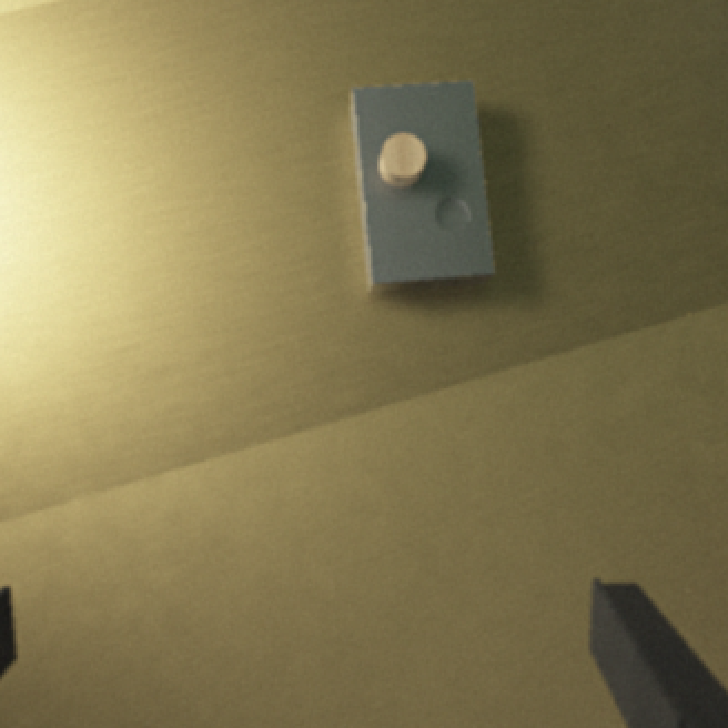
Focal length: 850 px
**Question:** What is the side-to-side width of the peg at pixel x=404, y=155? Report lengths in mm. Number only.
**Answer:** 23

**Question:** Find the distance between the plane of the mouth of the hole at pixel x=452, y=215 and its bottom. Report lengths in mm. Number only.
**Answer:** 4

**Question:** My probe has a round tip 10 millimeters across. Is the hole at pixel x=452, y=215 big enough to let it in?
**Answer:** yes

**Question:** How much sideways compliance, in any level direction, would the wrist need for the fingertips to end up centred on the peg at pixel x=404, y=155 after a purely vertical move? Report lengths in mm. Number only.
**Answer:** 174

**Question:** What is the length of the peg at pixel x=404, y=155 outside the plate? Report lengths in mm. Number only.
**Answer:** 18

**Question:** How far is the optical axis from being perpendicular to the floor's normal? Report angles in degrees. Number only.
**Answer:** 84

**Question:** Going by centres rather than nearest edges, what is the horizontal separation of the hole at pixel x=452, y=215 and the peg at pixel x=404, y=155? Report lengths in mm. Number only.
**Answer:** 38

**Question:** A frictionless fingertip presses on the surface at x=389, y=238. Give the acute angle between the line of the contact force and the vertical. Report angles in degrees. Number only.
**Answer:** 0

